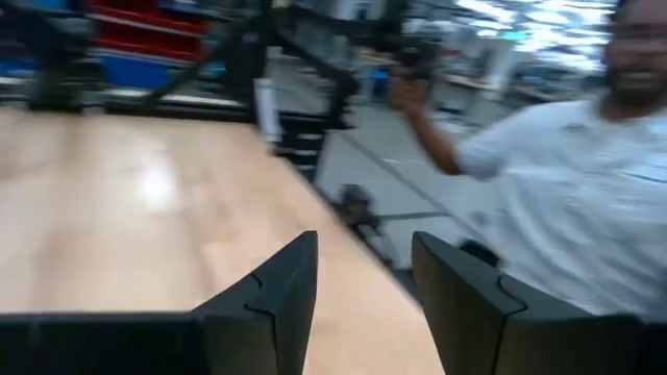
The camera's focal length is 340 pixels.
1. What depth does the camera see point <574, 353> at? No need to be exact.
4 centimetres.
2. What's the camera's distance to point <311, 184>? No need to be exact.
60 centimetres.
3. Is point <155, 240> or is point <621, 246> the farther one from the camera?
Point <621, 246>.
